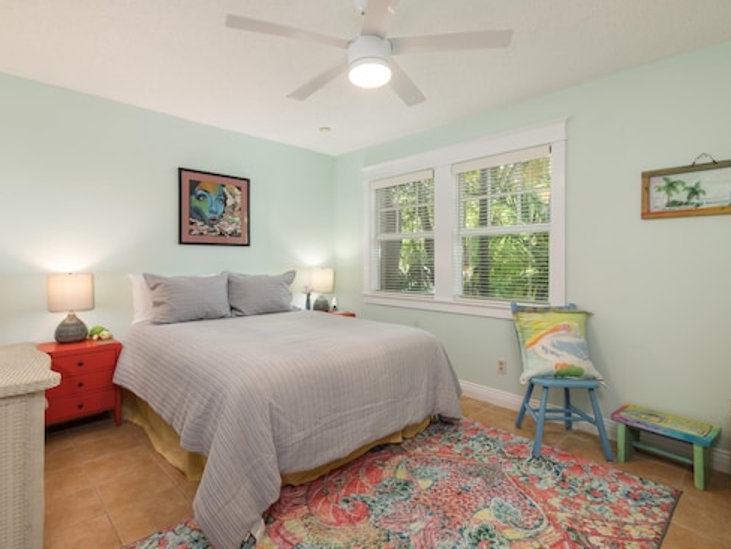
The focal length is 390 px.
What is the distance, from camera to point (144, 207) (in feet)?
11.3

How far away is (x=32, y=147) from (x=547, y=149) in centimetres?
385

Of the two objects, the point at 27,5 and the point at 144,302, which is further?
the point at 144,302

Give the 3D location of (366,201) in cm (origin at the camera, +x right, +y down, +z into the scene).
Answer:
(1, -83, 447)

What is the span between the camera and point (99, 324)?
126 inches

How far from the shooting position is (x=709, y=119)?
7.74 ft

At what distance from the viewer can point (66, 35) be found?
2.25 m

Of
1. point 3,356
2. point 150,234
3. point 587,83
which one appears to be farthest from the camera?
point 150,234

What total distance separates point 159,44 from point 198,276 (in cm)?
180

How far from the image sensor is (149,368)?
2489 millimetres

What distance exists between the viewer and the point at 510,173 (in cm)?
331

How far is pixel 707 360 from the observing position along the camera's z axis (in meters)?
2.40

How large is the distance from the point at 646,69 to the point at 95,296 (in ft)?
14.2

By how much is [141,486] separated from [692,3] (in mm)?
3779

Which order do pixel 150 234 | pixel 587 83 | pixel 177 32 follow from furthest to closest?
pixel 150 234
pixel 587 83
pixel 177 32

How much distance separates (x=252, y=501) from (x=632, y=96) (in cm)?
326

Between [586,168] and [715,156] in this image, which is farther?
[586,168]

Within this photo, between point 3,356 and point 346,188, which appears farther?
point 346,188

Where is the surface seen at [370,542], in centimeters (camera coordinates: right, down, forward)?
(2, 115, 171)

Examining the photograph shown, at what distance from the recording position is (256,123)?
12.1 ft

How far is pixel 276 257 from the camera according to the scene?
14.3ft

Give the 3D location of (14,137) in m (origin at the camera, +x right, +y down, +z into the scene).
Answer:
(-2.52, -0.98, 2.80)

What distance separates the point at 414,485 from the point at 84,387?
2320 mm
